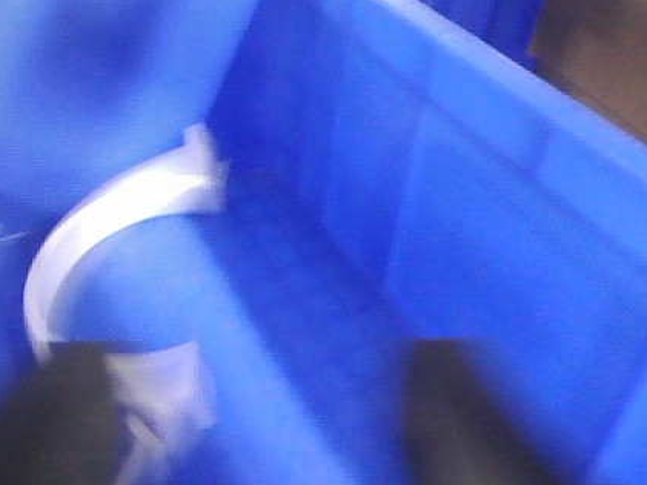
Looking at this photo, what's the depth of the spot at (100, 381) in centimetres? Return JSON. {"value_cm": 10.4}
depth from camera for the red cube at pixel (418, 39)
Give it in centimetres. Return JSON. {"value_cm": null}
